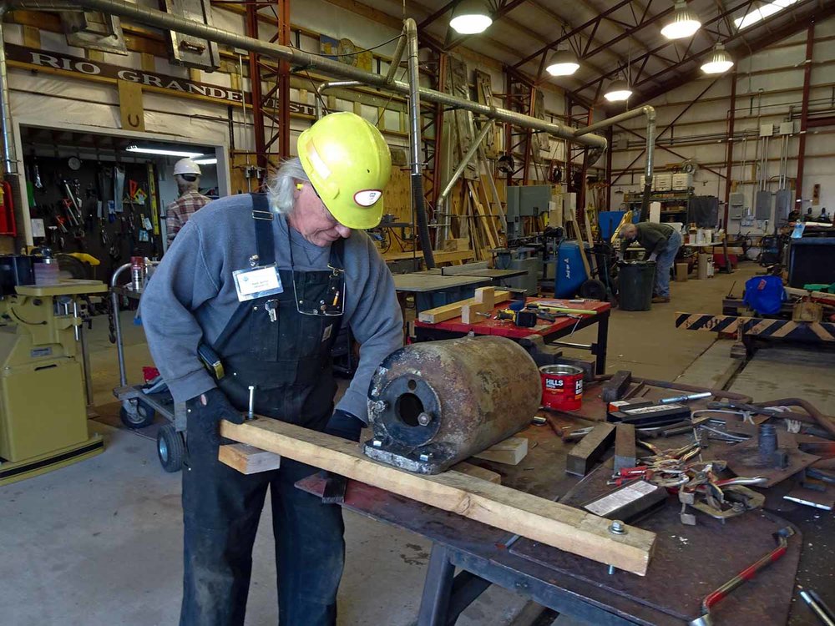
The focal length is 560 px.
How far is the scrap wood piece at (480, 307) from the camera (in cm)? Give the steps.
Edges: (494, 288), (464, 323)
Real span ≈ 26.6 cm
Span in the image = √((494 - 464)² + (323 - 288)²) = 46 px
Depth = focal length · real span / span in the image = 560 · 26.6 / 46 = 323.8 cm
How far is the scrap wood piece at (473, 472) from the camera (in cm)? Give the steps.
Edges: (454, 466), (501, 482)
Real span ≈ 10.5 cm
Span in the image = √((501 - 454)² + (482 - 466)²) = 50 px
Depth = focal length · real span / span in the image = 560 · 10.5 / 50 = 117.6 cm
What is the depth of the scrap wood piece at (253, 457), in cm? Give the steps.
Edges: (219, 453), (279, 468)
Real span ≈ 14.4 cm
Span in the image = √((279 - 219)² + (468 - 453)²) = 62 px
Depth = focal length · real span / span in the image = 560 · 14.4 / 62 = 130.1 cm
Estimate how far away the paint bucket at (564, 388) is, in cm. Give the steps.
Edges: (561, 364), (561, 411)
Real span ≈ 15.1 cm
Span in the image = 411 - 364 = 47 px
Depth = focal length · real span / span in the image = 560 · 15.1 / 47 = 179.9 cm
